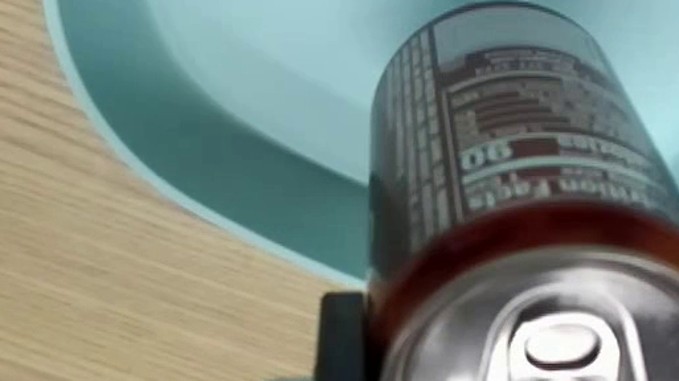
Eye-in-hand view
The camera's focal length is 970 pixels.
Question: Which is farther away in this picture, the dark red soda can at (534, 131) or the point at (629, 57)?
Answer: the point at (629, 57)

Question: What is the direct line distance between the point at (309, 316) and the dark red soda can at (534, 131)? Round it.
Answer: 15 cm

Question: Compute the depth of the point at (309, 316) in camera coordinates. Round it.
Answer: 29 cm

